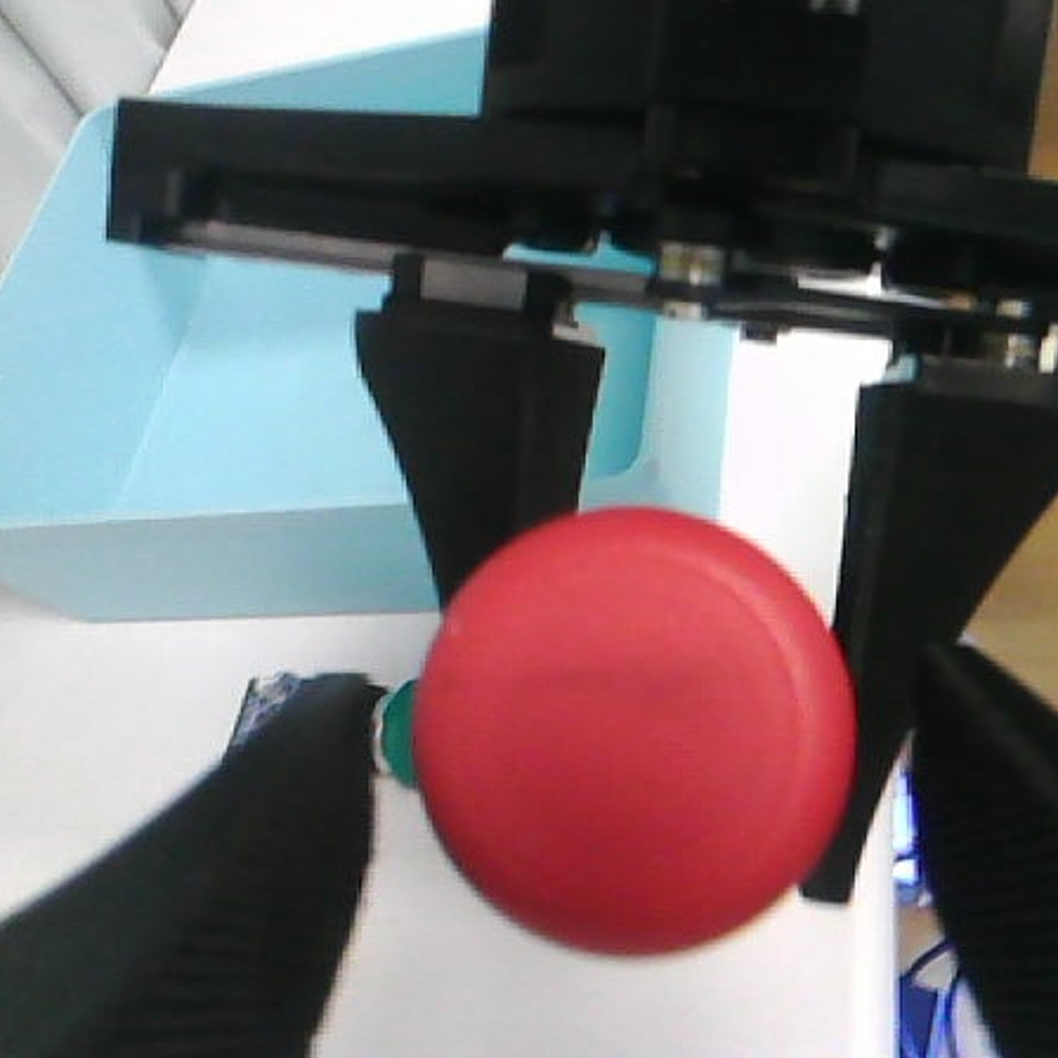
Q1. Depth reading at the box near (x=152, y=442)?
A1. 562 mm.

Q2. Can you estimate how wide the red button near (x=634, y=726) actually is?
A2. 37 mm.

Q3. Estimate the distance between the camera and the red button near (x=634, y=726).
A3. 95 mm.

